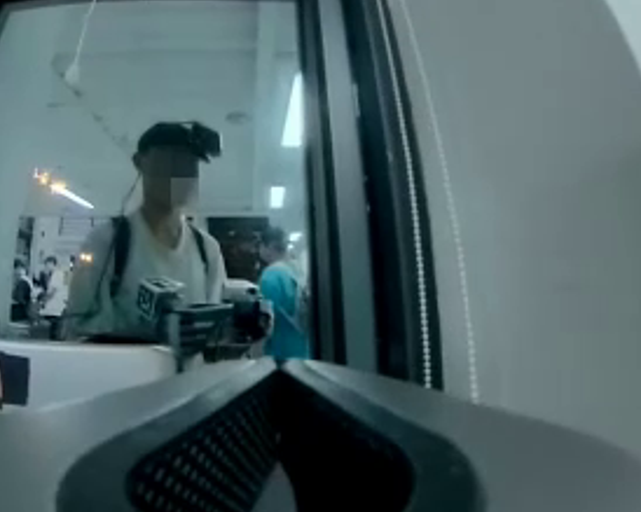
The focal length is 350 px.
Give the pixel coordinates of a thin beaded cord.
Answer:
(455, 239)

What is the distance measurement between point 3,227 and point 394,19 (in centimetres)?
68.7

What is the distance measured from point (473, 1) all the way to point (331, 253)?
0.28m

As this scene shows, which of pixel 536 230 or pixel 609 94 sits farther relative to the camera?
pixel 536 230

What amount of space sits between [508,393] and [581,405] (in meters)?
0.06

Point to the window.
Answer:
(129, 169)

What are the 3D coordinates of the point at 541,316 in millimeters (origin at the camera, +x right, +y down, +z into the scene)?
(132, 40, 200)

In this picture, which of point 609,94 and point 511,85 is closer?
point 609,94

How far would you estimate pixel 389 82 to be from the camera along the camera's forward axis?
347mm

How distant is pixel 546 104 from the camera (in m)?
0.17

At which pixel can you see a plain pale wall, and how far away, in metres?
(586, 192), 0.159 metres

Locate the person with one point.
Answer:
[153,251]

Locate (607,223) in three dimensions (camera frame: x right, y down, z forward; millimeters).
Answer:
(138, -10, 148)

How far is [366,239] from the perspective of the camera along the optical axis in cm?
36.6

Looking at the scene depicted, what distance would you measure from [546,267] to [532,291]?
0.02 meters

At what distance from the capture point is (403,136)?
0.34 m

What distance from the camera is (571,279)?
0.17 m

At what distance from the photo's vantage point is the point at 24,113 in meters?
0.47

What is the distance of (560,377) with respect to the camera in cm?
18.4

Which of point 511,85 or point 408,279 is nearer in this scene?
point 511,85

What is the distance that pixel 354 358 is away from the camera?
13.90 inches
